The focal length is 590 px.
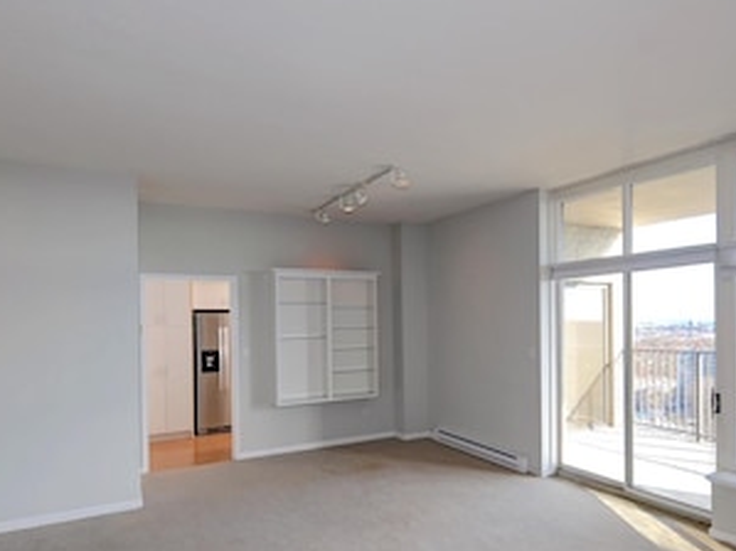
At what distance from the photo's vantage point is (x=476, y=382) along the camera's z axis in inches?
254

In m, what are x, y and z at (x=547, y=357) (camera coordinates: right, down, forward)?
(1.73, 0.79, 5.36)

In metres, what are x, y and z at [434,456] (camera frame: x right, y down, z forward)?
(0.77, 1.99, 6.33)

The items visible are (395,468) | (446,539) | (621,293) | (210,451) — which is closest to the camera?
(446,539)

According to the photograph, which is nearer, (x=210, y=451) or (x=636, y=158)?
(x=636, y=158)

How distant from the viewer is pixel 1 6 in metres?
2.63

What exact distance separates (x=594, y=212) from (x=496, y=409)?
7.54 ft

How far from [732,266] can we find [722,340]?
514 millimetres

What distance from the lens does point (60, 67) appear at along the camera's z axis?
10.5ft

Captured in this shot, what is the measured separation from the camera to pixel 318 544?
398 cm

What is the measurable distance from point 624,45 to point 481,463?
4504mm

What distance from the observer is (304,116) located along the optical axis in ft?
12.3

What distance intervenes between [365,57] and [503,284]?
360 centimetres

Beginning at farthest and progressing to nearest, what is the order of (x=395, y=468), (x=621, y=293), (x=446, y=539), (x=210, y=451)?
(x=210, y=451)
(x=395, y=468)
(x=621, y=293)
(x=446, y=539)

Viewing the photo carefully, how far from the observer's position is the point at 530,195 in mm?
5598

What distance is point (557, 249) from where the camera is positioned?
5502 millimetres

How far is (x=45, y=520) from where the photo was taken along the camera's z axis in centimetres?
491

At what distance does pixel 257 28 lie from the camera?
8.75 feet

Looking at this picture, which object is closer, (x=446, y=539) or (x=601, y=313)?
(x=446, y=539)

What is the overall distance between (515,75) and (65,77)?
2.22m

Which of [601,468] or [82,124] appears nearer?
[82,124]

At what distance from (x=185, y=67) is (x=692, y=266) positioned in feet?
11.5

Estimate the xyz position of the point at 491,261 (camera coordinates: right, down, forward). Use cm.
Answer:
(137, -13, 624)
